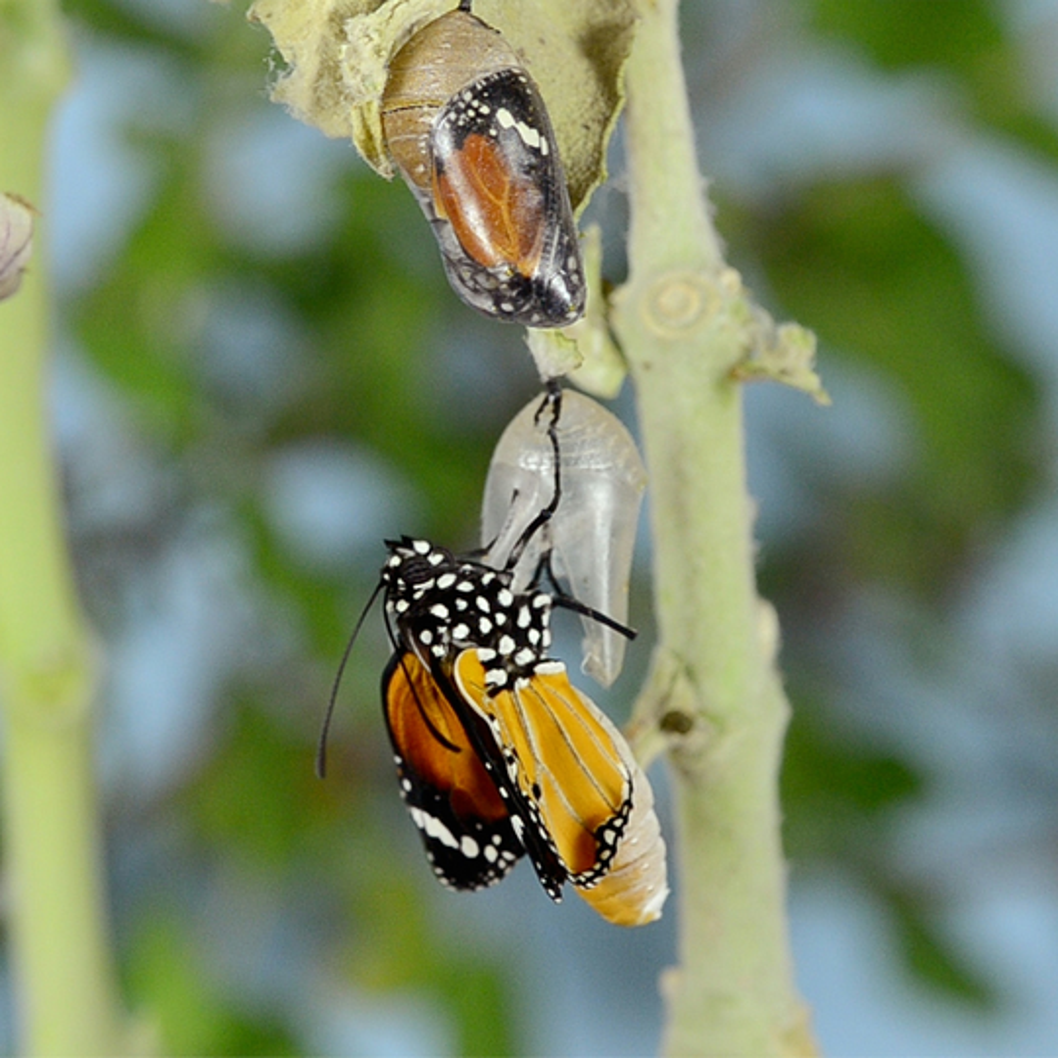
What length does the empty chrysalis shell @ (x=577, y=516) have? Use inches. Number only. 0.7
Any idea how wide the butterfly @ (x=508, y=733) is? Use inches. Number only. 0.8
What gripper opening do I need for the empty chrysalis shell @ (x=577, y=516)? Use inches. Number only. 0.4
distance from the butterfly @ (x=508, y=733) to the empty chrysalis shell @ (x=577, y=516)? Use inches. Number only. 0.6
